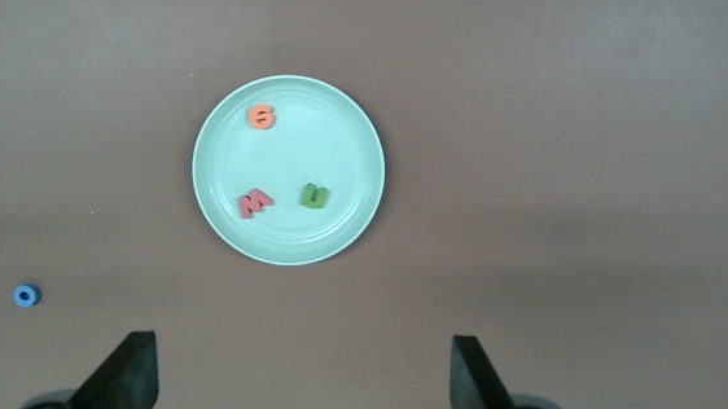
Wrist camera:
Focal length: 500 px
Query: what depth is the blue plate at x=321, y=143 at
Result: 529 mm
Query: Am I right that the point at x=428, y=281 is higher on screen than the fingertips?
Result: yes
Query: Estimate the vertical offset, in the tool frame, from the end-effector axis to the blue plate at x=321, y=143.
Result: up 39 mm
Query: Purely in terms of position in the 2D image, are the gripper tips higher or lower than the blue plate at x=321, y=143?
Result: lower
